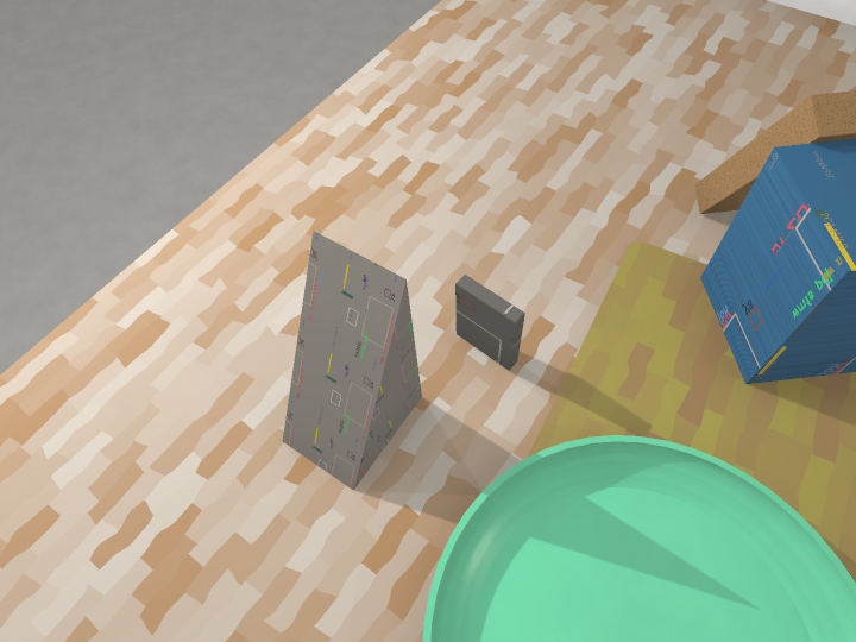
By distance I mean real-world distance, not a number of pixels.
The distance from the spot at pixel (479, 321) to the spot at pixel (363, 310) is 5 inches.
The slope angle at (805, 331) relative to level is 90 degrees.
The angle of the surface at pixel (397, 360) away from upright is 0 degrees.
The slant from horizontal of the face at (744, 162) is 90 degrees.
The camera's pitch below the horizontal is 58 degrees.
